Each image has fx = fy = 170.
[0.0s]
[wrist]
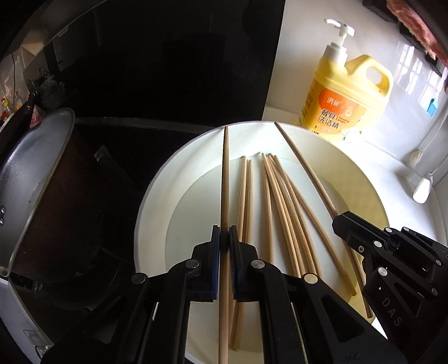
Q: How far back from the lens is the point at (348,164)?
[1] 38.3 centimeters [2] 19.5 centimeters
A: [2]
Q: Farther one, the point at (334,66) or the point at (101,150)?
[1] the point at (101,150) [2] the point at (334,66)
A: [1]
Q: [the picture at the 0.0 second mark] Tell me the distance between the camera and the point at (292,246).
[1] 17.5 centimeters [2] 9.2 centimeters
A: [1]
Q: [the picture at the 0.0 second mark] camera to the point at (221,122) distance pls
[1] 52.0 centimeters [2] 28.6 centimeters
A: [2]
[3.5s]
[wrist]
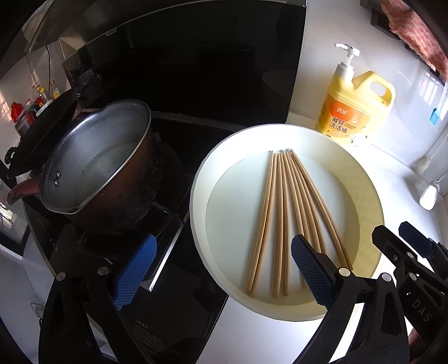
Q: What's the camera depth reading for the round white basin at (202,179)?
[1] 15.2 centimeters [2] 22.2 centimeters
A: [2]
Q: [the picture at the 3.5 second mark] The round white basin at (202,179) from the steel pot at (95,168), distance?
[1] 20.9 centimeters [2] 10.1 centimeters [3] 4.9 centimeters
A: [1]
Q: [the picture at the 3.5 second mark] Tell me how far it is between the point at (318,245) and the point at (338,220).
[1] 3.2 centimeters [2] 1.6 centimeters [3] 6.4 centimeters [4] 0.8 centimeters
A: [3]
